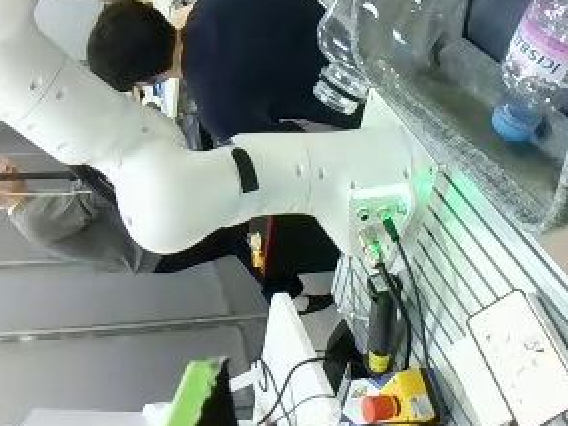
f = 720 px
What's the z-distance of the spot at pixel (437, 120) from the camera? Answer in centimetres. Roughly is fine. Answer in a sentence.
Measured from the camera, the spot at pixel (437, 120) is 49 cm away.
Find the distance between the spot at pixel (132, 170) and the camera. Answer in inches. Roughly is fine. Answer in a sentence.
In camera coordinates, the spot at pixel (132, 170) has a depth of 33 in.
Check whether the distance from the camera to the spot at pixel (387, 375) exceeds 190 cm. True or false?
false
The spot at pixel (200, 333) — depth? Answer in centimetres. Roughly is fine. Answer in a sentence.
The camera is separated from the spot at pixel (200, 333) by 396 cm.
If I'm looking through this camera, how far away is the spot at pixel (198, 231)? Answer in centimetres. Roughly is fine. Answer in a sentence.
The z-distance from the camera to the spot at pixel (198, 231) is 88 cm.
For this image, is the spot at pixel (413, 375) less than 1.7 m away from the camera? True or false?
true
